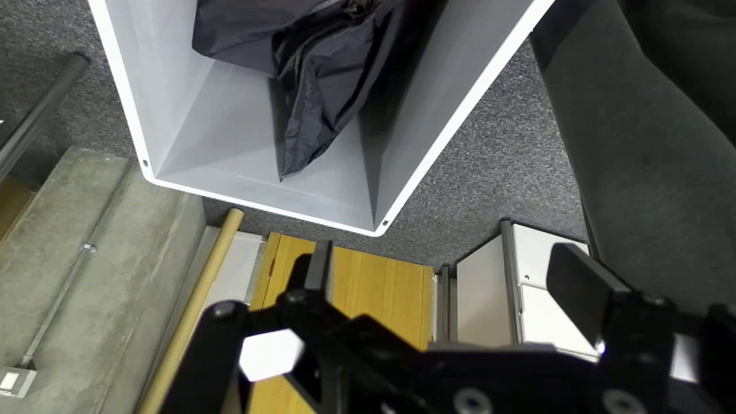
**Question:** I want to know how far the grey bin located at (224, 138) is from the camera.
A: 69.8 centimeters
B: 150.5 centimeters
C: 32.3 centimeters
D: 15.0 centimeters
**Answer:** A

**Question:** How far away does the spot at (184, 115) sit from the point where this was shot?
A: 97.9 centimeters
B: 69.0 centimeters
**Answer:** B

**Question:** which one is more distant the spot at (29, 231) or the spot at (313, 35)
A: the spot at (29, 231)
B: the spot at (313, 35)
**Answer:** A

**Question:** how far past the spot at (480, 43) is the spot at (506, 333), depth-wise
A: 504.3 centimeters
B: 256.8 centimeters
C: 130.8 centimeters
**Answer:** C

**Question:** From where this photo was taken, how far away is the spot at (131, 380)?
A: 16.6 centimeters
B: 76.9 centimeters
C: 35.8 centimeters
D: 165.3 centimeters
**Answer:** D

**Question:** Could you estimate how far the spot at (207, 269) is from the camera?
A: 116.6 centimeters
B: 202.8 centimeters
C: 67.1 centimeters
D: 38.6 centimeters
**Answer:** B

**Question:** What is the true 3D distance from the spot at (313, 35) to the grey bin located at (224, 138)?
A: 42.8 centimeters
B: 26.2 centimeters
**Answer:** B

